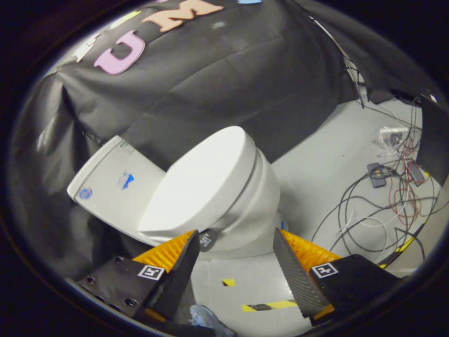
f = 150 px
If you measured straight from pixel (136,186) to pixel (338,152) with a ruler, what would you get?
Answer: 94 cm
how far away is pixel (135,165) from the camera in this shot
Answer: 56 cm
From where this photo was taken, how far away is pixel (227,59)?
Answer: 52 cm
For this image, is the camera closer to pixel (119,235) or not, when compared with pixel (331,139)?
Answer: yes
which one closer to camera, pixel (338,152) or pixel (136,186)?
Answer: pixel (136,186)
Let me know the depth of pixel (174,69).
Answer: 54 cm
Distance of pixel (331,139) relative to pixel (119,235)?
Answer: 125 cm
